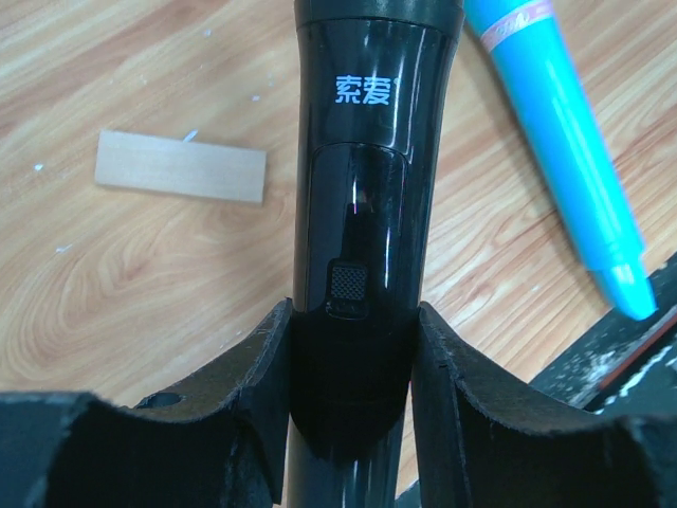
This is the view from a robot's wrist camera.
Question: Depth check: is the spot at pixel (269,436) in front of the spot at pixel (346,455) from the camera's point of view? Answer in JSON.
Answer: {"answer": true}

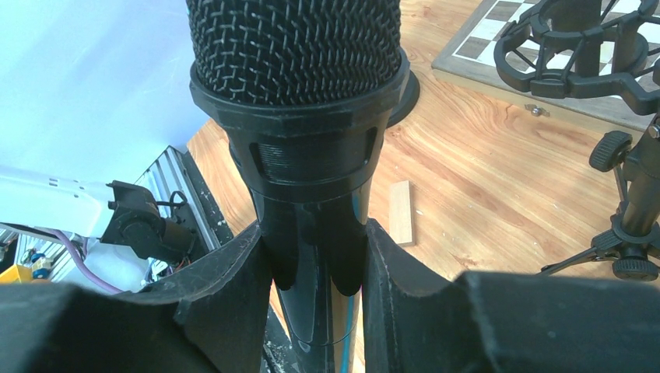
Question: Depth check: is the spot at pixel (324,332) in front of the spot at pixel (279,138) from the camera's point of view? Answer in JSON.
Answer: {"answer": false}

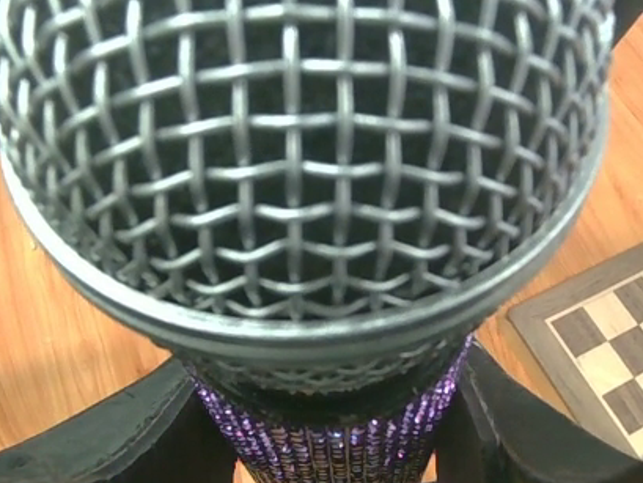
Question: Depth check: is the spot at pixel (491,381) in front of the spot at pixel (101,350) from the camera's point of view? Answer in JSON.
Answer: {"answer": true}

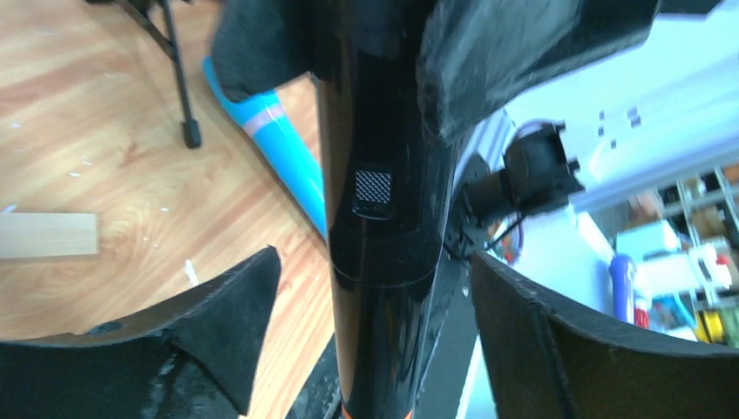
Question: Depth check: is the spot at pixel (197,142) in front of the spot at pixel (407,72) from the camera's point of view? Answer in JSON.
Answer: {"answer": false}

